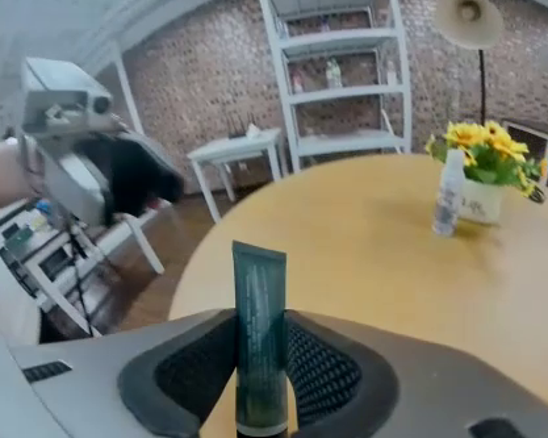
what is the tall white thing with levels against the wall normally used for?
it's a shelf unit, used for storing or displaying things.
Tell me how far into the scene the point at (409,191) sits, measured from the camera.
about 1.4 ft
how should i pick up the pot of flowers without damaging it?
hold it by the sides of the white pot and keep it upright, without squeezing the petals.
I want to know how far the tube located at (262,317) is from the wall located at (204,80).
about 8.7 ft
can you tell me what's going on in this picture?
a gripper is holding a dark green tube near a round wooden-looking table with a bottle and yellow flowers on it, in a room with a brick wall and white shelves.
